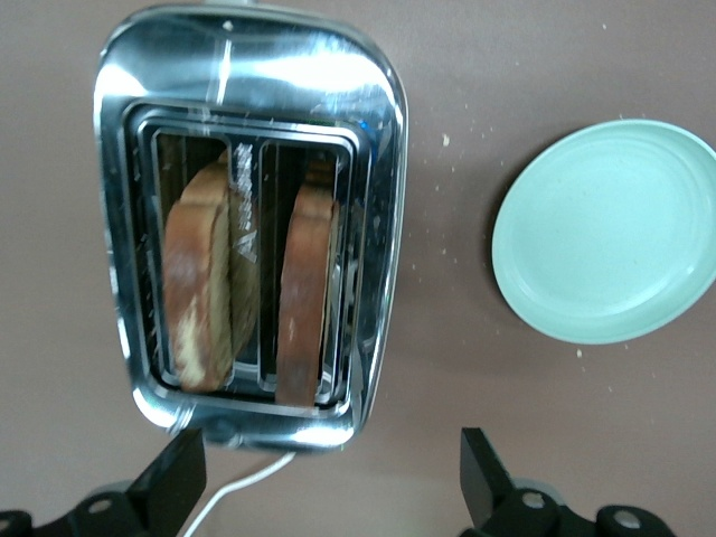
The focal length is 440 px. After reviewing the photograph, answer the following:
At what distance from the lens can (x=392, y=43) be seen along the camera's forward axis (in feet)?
1.13

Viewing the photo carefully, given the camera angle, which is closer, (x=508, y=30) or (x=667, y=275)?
(x=508, y=30)

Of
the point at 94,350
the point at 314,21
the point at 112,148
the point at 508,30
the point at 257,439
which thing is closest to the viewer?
the point at 314,21

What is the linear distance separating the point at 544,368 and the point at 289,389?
330 millimetres

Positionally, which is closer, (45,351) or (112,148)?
(112,148)

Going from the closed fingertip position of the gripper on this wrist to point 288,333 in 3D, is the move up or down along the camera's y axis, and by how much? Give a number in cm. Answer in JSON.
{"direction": "up", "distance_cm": 3.6}

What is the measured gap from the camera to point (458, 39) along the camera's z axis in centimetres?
34.0

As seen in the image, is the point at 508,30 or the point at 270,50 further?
the point at 508,30

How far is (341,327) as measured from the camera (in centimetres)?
23.7

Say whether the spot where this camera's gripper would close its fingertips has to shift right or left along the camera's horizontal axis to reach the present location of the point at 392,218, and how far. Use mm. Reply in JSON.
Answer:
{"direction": "right", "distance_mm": 25}

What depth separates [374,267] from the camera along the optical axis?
223 mm

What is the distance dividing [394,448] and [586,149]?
1.195ft

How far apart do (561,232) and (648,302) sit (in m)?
0.11

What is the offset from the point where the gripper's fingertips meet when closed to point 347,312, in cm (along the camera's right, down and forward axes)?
(0.3, -4.1, 6.9)

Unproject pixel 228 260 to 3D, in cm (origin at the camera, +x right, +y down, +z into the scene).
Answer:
(-6.7, -0.7, 21.9)

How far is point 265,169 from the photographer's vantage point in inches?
8.34

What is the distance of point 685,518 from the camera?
50.8 cm

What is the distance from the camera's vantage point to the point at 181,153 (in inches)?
8.70

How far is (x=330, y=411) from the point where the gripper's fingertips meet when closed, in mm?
98

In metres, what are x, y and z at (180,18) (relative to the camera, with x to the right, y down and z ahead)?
(-0.078, -0.110, 0.186)

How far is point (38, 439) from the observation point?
1.718ft

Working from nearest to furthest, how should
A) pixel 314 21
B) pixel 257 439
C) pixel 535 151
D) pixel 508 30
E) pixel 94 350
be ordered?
pixel 314 21
pixel 257 439
pixel 508 30
pixel 535 151
pixel 94 350

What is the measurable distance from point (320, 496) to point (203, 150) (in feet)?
1.50

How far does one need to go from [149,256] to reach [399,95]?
0.15 meters

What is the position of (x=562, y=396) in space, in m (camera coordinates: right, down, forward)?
(0.212, 0.131, 0.456)

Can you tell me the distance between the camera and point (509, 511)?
0.10 metres

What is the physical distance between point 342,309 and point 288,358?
0.05 meters
